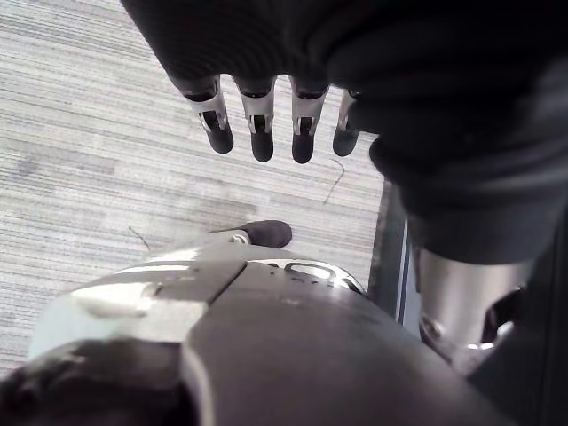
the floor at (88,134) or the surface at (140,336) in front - the surface at (140,336)
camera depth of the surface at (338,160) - 61.3 cm
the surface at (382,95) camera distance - 6.1 cm
